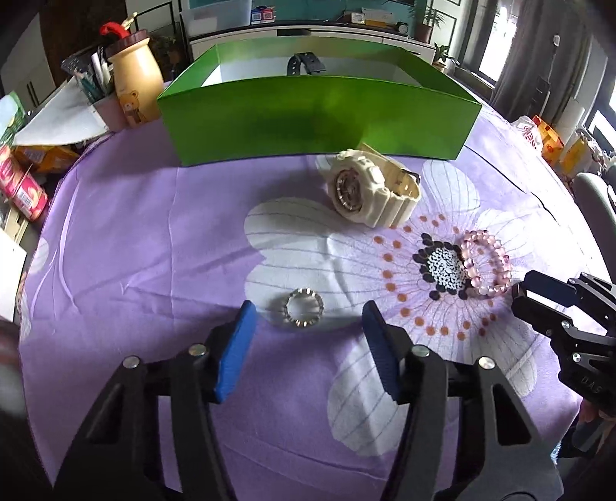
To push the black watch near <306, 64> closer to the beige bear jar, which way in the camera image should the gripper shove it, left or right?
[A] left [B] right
A
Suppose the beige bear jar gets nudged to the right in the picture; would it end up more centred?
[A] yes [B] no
A
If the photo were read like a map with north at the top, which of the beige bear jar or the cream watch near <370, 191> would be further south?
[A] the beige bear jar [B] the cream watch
B
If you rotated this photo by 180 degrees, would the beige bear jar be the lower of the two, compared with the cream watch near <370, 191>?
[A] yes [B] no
A
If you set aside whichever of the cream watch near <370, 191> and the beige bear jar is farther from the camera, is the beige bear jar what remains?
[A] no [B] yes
A
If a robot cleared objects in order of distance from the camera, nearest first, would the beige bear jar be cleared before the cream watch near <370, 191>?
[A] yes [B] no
B
